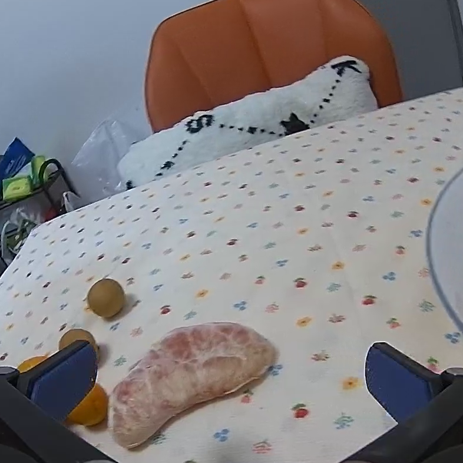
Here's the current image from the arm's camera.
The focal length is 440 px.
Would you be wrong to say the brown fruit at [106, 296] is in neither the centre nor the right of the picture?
no
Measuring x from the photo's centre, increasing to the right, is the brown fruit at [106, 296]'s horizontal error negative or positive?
negative
